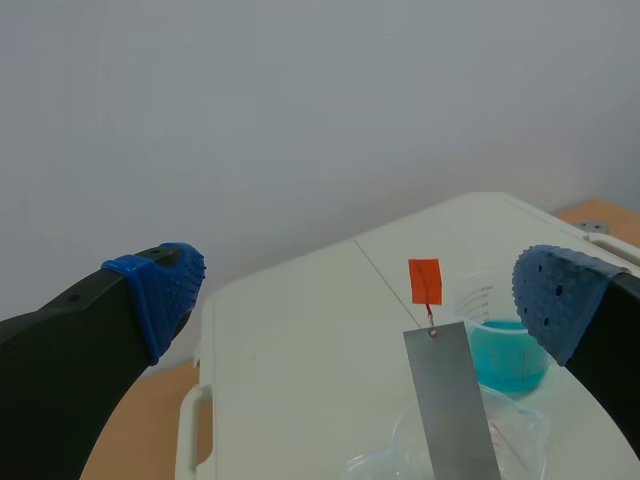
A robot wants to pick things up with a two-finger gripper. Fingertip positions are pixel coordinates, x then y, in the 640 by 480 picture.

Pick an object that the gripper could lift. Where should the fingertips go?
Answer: [[404, 297], [454, 307]]

